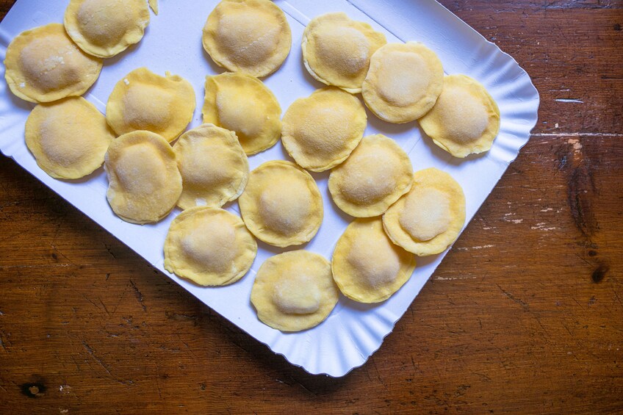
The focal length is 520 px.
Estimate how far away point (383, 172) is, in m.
0.345
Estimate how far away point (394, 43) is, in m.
0.351
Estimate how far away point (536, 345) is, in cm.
37.9
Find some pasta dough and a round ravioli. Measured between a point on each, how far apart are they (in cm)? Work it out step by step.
Pasta dough: pixel (209, 247), depth ≈ 35.0 cm
Round ravioli: pixel (48, 65), depth ≈ 34.4 cm
Difference across the image ≈ 15.8 cm
Depth difference = 35.0 − 34.4 = 0.6 cm
Distance = √(difference across the image² + depth difference²) = √(15.8² + 0.6²) = 15.8 cm
